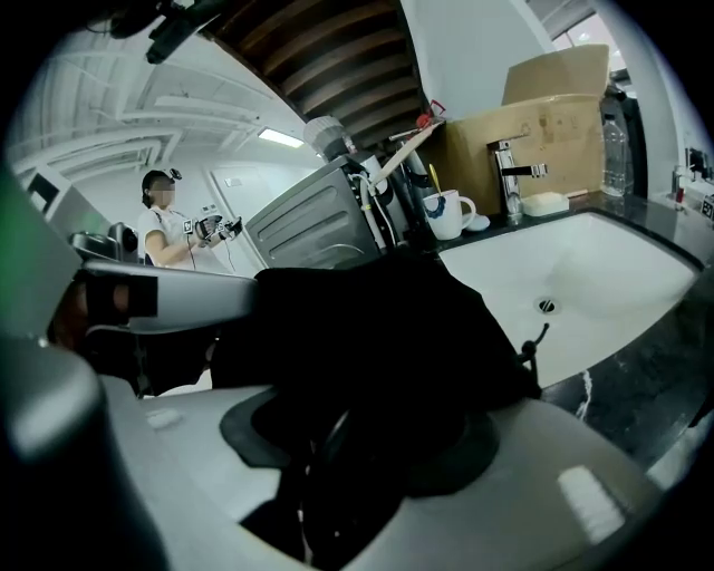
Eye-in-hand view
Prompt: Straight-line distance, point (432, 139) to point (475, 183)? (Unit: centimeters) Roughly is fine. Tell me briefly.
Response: About 19cm, straight-line.

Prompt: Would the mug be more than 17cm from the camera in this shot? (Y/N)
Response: Y.

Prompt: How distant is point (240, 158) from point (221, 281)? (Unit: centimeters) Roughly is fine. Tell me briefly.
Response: roughly 328cm

